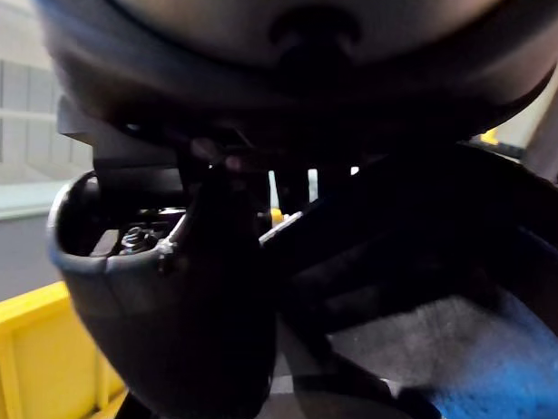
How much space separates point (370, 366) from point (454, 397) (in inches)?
0.83

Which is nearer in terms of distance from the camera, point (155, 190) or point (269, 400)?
point (155, 190)

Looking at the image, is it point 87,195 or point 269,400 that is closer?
point 87,195

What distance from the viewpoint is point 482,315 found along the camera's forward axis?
67mm

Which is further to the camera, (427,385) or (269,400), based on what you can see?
(269,400)

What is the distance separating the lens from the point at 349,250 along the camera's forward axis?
0.247ft

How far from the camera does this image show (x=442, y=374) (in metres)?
0.067

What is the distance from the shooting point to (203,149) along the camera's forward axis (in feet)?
0.231

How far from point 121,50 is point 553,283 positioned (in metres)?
0.108

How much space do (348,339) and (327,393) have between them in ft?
0.048

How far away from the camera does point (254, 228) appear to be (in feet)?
0.276

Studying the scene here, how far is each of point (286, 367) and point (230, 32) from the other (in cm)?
9.5

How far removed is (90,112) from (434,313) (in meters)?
0.103

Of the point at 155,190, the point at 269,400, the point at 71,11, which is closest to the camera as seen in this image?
the point at 71,11

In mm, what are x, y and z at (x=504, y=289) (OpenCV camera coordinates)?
(54, 19, 65)

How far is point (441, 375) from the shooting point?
2.65 inches

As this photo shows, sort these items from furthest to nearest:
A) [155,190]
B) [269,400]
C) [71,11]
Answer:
[269,400] > [155,190] > [71,11]

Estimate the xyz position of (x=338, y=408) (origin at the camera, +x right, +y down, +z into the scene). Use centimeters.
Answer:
(1.7, 5.5, 7.6)

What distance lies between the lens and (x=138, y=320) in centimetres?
6.1

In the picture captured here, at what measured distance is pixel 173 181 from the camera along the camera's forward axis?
0.217 ft

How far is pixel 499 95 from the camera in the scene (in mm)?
53

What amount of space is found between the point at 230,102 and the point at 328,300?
59 mm

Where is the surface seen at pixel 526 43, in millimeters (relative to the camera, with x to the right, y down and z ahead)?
(50, -33, 53)
